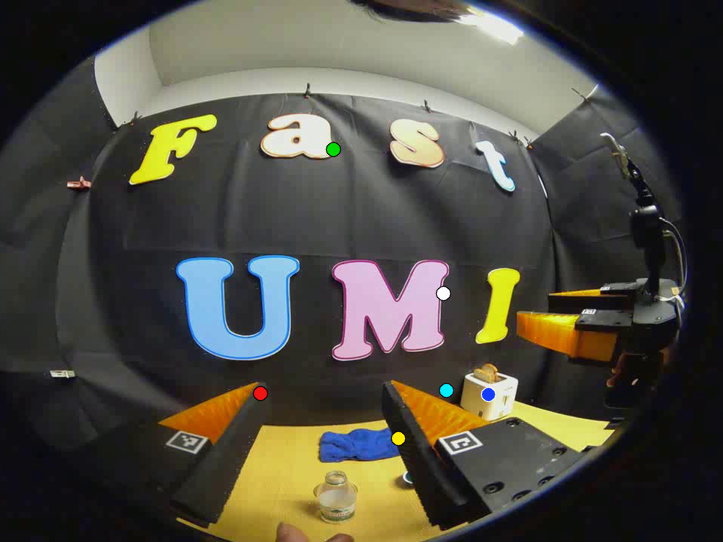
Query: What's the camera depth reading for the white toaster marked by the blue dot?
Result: That's 61.3 cm.
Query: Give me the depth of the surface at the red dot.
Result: I'd estimate 12.4 cm.
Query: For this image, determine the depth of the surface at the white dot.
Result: Somewhere near 70.5 cm.
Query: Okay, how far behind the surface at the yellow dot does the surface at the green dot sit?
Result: I'd say 56.5 cm.
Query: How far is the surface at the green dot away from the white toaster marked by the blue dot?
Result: That's roughly 100.4 cm.
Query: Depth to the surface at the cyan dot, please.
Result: 74.3 cm.
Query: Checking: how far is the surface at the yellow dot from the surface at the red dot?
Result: approx 8.8 cm
